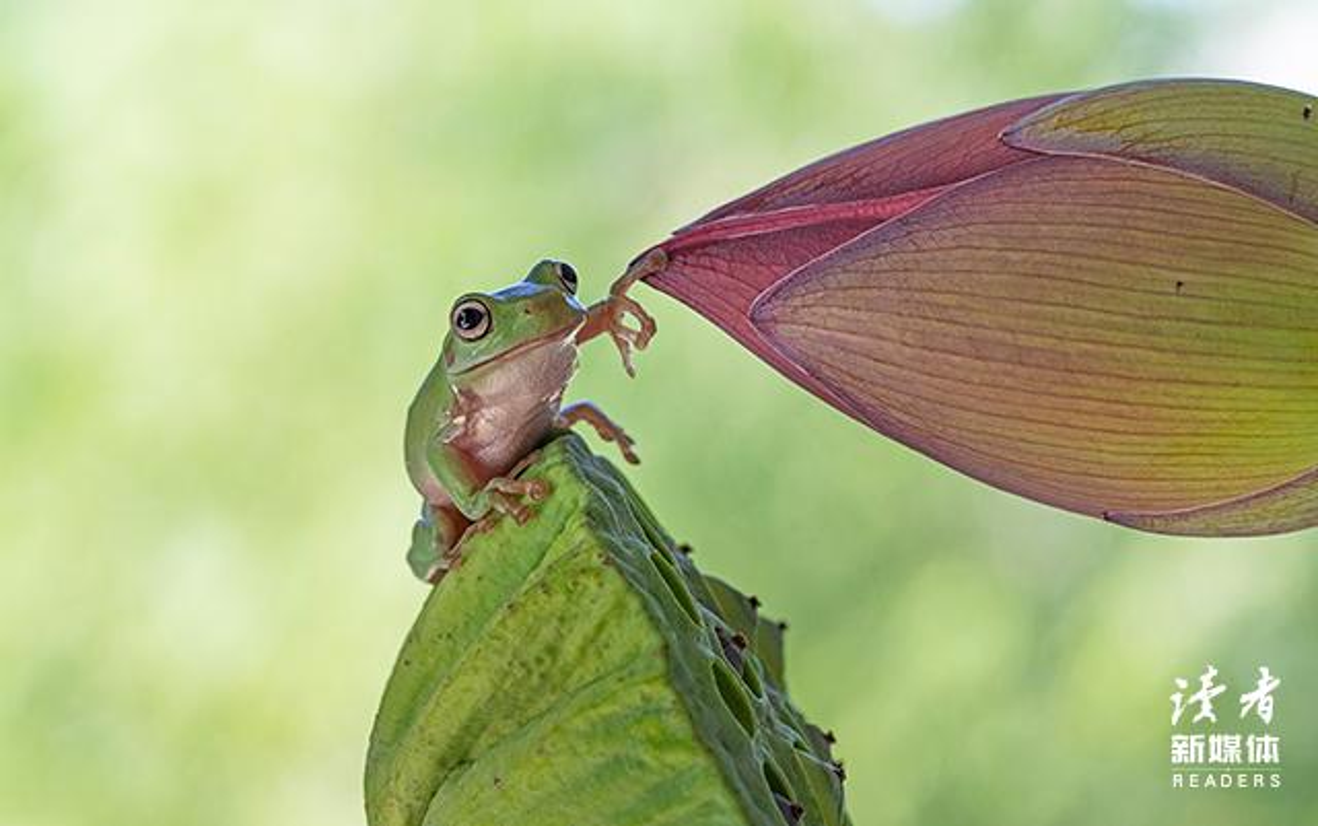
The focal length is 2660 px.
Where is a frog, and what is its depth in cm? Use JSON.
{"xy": [507, 404], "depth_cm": 33.8}
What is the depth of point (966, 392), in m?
0.292
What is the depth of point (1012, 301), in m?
0.289
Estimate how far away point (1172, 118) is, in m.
0.293
